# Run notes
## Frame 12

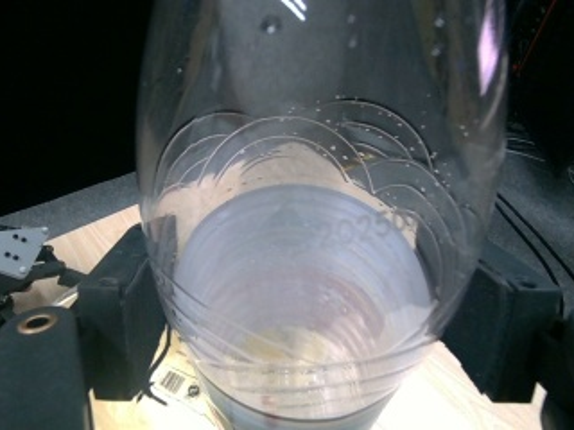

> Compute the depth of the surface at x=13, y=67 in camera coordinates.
I'd estimate 95.2 cm.
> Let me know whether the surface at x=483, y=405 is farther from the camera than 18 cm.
Yes
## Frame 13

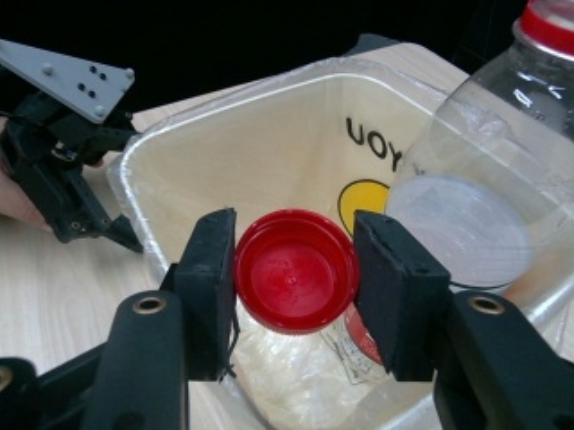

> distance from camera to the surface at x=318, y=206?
I'd say 30.2 cm.
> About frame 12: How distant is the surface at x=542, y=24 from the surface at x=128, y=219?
I get 179.5 cm.
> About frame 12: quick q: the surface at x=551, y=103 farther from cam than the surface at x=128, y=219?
Yes
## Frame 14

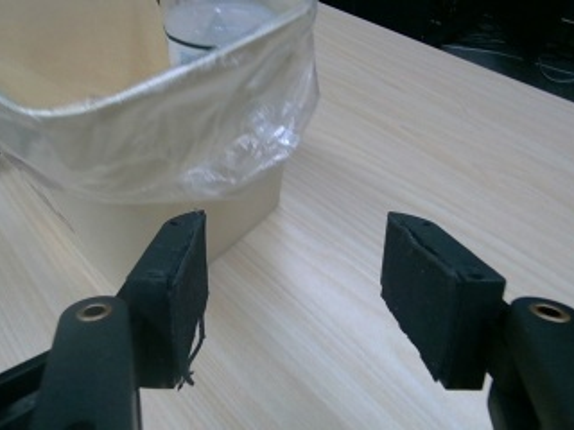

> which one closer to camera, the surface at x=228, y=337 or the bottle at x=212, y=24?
Should be the bottle at x=212, y=24.
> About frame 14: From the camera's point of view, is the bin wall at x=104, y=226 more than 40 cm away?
No
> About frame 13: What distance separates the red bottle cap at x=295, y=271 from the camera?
I'd say 9.3 cm.
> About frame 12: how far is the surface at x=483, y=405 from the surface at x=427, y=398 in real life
Around 5.3 cm, point to point.
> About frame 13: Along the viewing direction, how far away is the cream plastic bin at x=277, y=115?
Somewhere near 22.3 cm.
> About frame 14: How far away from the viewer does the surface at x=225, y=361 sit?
Its depth is about 21.9 cm.
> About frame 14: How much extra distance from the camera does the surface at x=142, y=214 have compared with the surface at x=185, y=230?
It's 8.8 cm farther away.
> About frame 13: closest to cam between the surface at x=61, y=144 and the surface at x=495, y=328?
the surface at x=495, y=328
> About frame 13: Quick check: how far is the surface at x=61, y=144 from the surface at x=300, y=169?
Around 16.6 cm.
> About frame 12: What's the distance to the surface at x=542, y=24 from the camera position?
The camera is 159.6 cm from the surface at x=542, y=24.
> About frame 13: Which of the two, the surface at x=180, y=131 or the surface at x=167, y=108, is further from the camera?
My answer is the surface at x=167, y=108.
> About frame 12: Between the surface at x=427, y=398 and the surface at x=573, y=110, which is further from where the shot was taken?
The surface at x=573, y=110 is more distant.
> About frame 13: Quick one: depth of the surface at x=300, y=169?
Looks like 26.7 cm.
